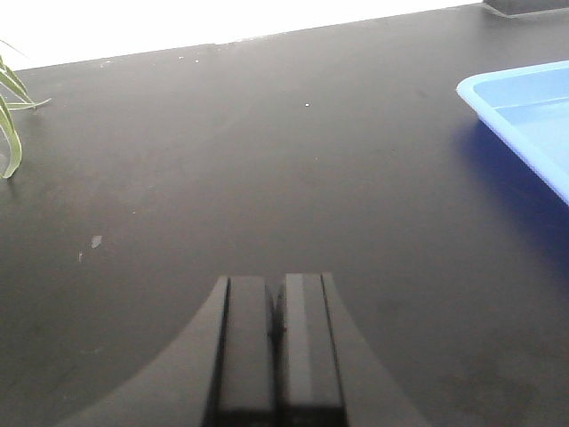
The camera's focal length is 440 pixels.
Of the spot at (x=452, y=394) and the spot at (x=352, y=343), the spot at (x=352, y=343) is higher.
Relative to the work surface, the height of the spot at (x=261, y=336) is 0.139 m.
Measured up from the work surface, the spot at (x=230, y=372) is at 0.142 m.
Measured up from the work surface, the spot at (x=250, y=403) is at 0.144 m.
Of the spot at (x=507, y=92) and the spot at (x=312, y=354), the spot at (x=507, y=92) is lower.
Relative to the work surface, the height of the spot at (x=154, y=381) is 0.150 m.
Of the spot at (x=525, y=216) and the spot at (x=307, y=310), the spot at (x=307, y=310) is higher.
